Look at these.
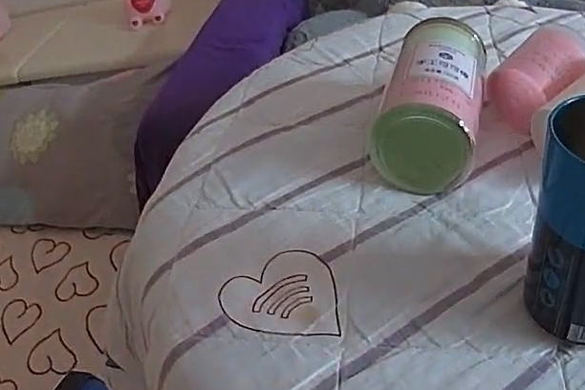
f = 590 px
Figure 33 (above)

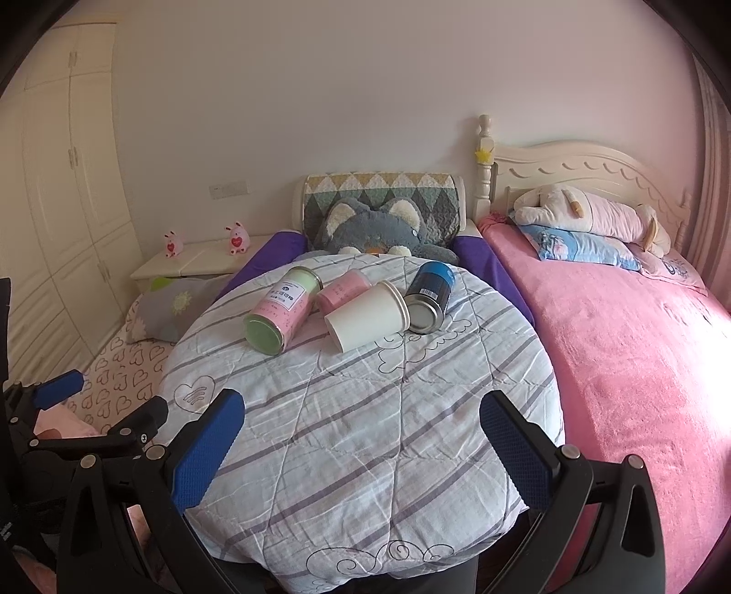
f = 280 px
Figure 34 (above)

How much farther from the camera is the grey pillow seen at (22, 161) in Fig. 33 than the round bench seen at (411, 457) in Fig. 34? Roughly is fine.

78 centimeters

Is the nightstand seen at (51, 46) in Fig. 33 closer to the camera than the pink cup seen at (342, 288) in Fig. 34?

No

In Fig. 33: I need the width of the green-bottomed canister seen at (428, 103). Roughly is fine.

6 centimeters

